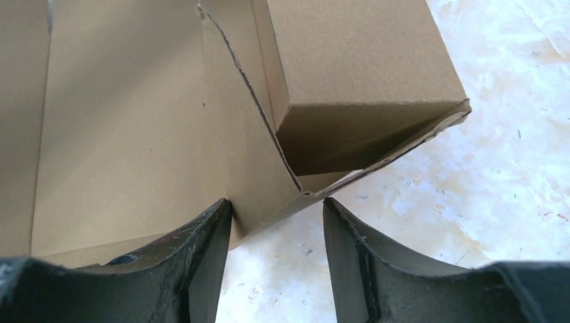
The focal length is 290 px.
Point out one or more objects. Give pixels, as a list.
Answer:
- sheet [262, 208]

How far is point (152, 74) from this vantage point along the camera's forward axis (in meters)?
0.306

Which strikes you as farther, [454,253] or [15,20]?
[15,20]

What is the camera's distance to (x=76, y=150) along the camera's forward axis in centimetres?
28.8

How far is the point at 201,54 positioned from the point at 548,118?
33.0cm

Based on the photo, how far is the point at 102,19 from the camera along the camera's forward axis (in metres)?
0.336

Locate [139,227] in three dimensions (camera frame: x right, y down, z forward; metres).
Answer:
(-0.131, 0.057, 0.260)

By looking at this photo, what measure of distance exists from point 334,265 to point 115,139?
0.262 m

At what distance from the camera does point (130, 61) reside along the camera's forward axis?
0.314 m

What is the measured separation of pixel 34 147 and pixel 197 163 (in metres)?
0.173

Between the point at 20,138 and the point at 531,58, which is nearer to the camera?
the point at 531,58

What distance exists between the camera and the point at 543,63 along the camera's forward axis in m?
0.262

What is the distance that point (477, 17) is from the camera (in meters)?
0.283

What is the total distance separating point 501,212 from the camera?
0.757 ft

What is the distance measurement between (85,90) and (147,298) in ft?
1.085

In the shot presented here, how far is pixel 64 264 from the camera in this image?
25.3cm

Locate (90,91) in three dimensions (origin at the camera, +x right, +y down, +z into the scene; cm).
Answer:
(-20.8, -7.6, 30.7)

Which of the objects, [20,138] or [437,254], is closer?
[437,254]
